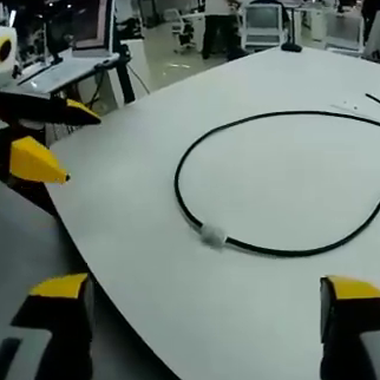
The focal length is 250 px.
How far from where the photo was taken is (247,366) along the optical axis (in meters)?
0.177

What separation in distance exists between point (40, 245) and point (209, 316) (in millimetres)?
223

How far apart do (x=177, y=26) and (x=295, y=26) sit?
84.72 inches

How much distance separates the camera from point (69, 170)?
0.458m

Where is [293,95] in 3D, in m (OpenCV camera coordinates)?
(0.255, -0.234, 0.548)

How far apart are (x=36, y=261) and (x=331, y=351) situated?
0.294 meters

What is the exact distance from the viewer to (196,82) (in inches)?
27.62

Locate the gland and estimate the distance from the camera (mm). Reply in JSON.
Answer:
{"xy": [214, 235], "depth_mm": 282}

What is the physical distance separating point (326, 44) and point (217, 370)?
111.75 inches

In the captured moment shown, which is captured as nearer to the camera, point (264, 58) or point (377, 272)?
point (377, 272)

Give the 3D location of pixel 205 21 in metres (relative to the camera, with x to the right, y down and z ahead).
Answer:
(0.195, -2.488, 3.088)

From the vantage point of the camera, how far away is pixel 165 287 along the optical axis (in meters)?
0.253

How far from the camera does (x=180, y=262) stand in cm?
27.5

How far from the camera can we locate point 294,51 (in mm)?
884

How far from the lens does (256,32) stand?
2.129 meters

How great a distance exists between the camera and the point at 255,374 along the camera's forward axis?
0.169 metres

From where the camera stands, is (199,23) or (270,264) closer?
(270,264)

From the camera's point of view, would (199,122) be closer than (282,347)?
No
